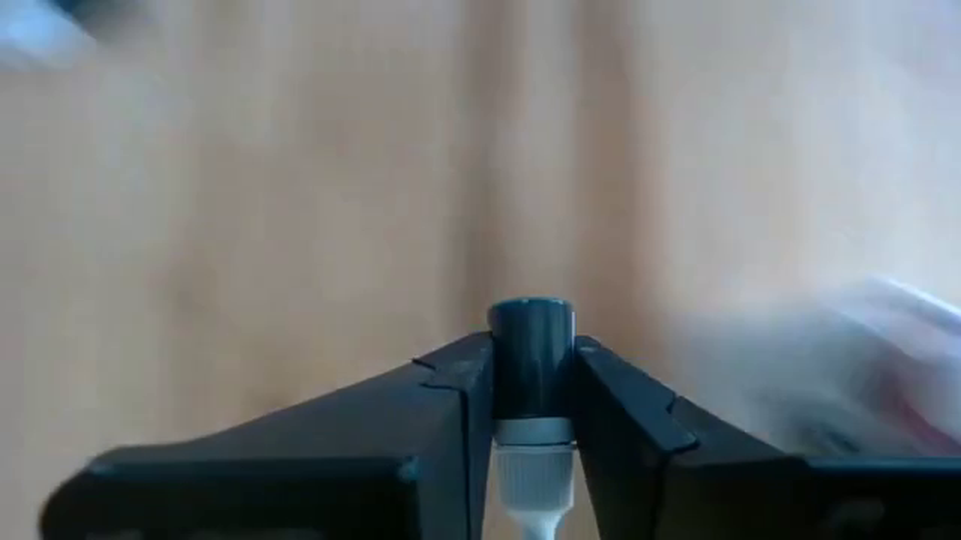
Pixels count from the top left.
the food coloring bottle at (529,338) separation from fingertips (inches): 0.6
